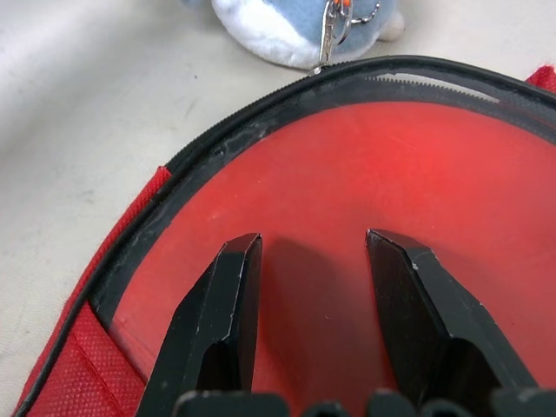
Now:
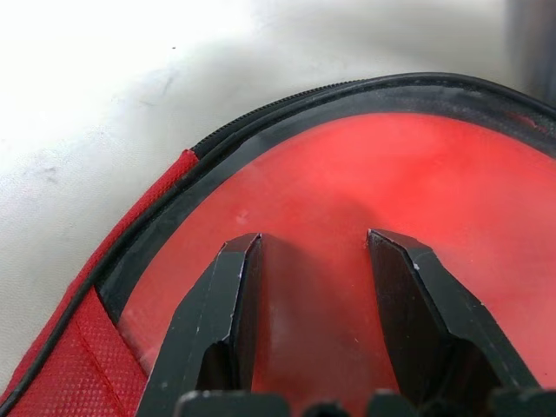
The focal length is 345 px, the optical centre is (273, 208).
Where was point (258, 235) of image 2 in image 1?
on the gripper
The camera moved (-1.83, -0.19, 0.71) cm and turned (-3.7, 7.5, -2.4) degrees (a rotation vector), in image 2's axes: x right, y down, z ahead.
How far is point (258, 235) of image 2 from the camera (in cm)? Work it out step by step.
Same point in image 1: it moves with the camera, so can't triangulate
Depth by eye ≈ 9.5 cm
